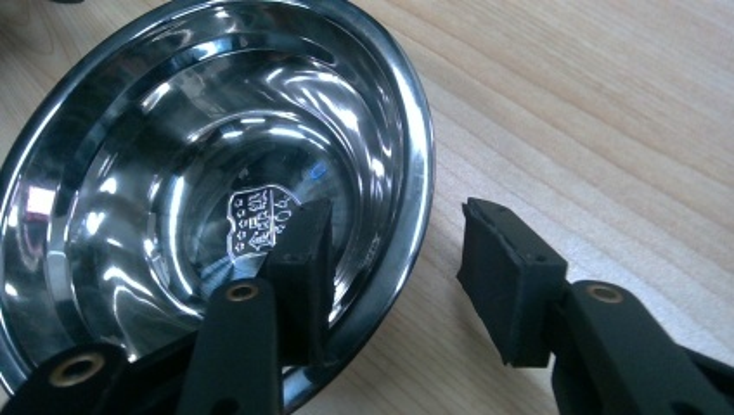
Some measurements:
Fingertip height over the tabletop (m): 0.019
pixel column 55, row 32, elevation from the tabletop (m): 0.000
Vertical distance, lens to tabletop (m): 0.126
